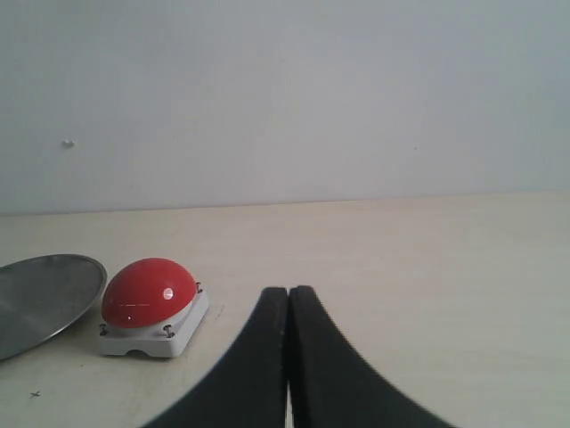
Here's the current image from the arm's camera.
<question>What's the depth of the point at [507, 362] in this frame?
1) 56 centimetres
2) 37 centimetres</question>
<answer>2</answer>
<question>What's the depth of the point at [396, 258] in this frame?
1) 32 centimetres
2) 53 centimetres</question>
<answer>2</answer>
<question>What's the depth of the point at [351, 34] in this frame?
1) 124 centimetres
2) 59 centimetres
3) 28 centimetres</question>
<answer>2</answer>
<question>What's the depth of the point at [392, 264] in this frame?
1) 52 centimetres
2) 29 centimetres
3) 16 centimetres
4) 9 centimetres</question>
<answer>1</answer>
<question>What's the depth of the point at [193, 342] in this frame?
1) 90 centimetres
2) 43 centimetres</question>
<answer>2</answer>
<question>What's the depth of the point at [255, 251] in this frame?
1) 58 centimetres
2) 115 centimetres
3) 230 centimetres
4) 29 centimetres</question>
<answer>1</answer>
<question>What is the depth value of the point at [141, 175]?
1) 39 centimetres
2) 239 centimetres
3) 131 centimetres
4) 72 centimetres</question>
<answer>4</answer>
